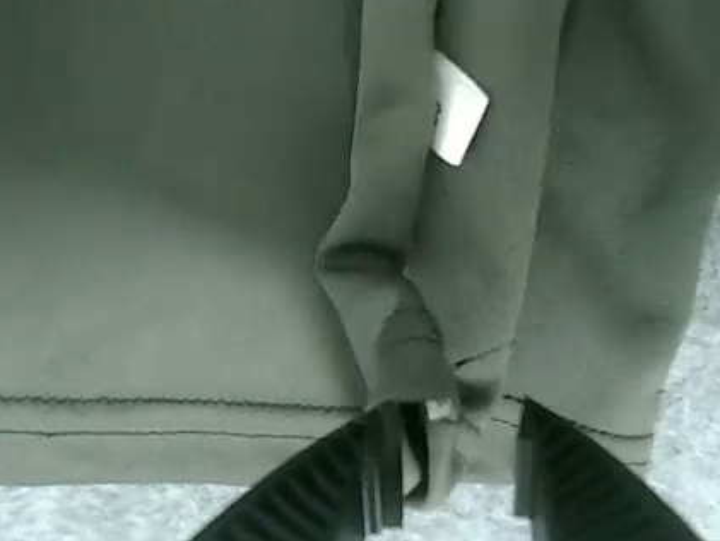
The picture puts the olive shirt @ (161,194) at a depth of 15 centimetres.
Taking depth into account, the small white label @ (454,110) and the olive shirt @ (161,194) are 6 centimetres apart.
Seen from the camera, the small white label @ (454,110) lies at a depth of 14 centimetres.
